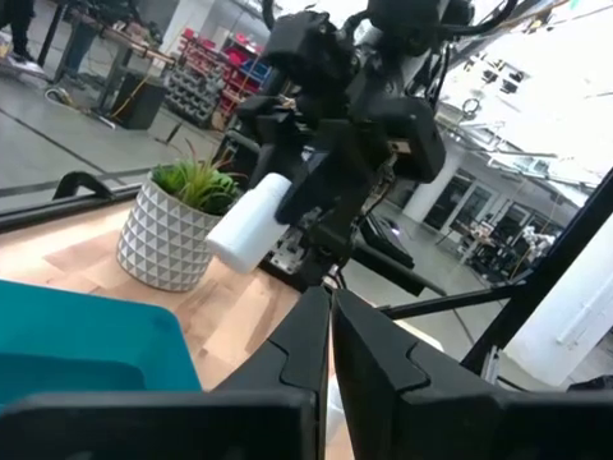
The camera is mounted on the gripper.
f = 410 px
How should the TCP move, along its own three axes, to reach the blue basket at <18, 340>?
left: 0.259 meters; down: 0.162 meters; forward: 0.217 meters
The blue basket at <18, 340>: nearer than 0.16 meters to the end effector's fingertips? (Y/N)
N
